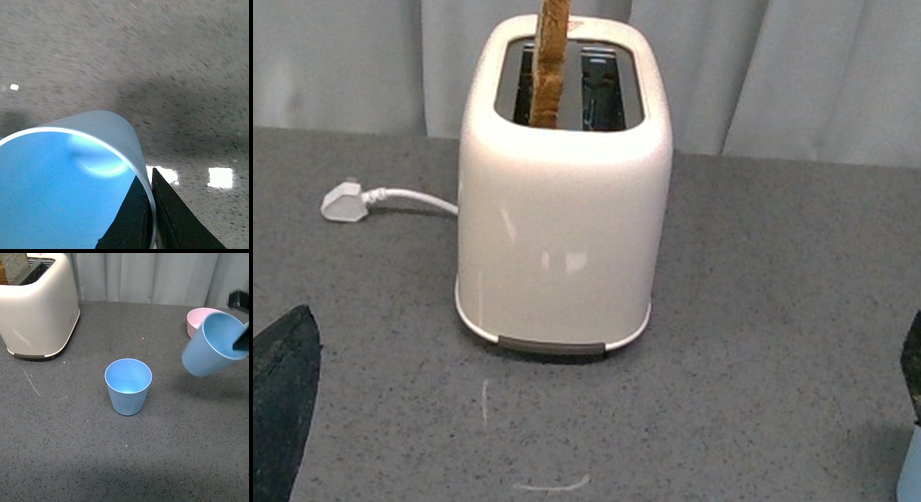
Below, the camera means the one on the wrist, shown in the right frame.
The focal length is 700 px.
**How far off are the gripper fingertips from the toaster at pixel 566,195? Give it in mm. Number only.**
294

